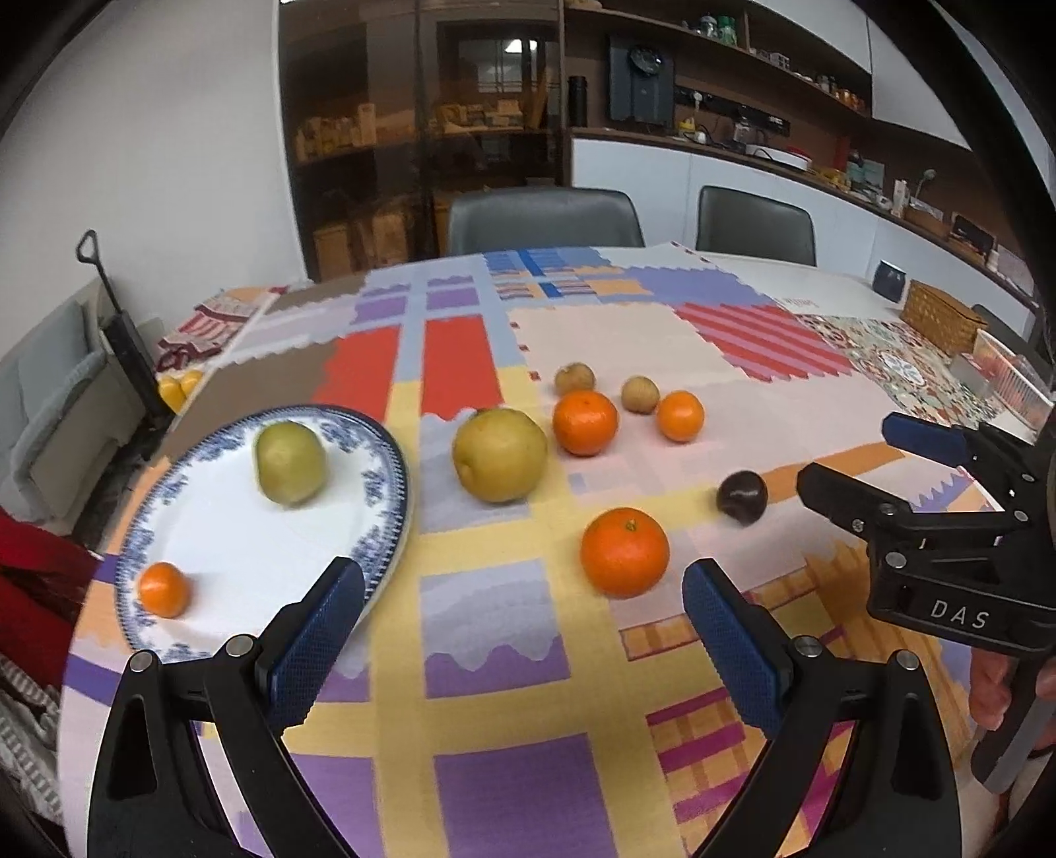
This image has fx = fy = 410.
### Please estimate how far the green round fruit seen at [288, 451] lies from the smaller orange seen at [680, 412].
23 centimetres.

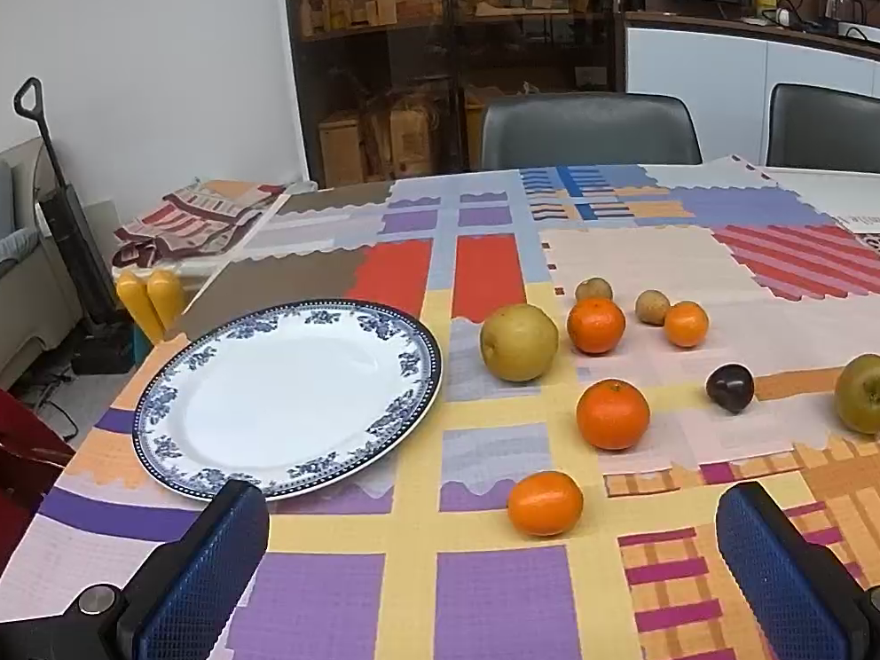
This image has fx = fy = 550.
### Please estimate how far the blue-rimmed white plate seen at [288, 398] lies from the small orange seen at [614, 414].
21 centimetres.

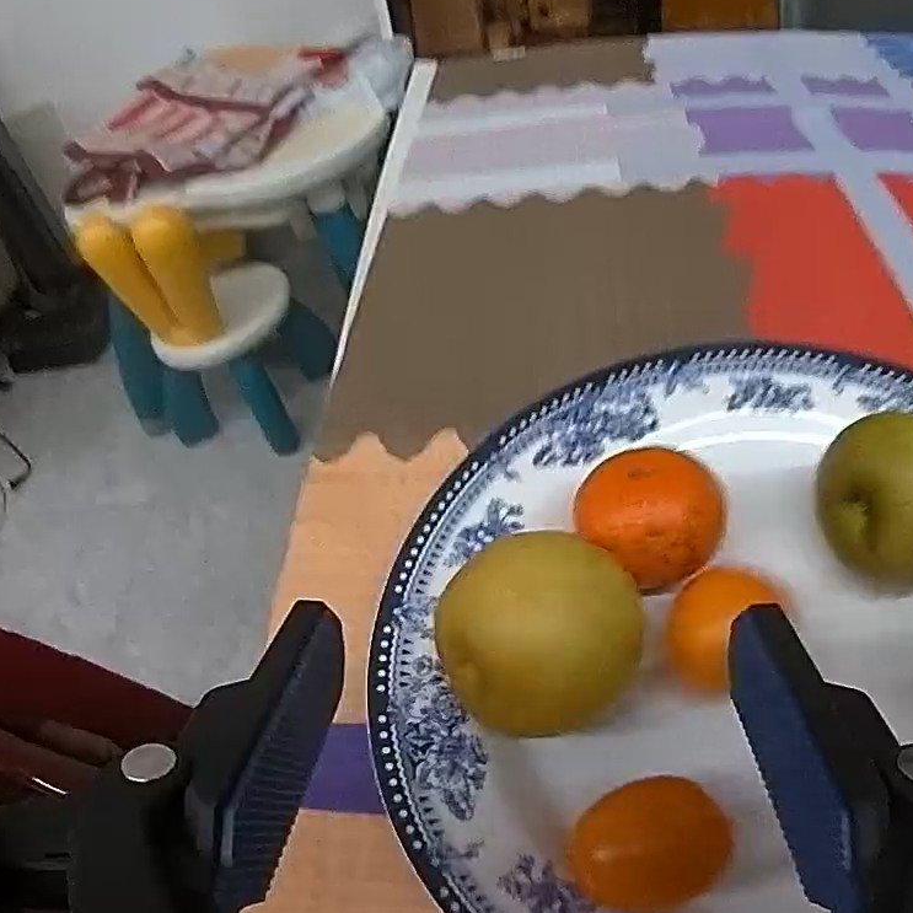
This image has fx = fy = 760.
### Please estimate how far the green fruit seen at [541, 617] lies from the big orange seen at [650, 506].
5 centimetres.

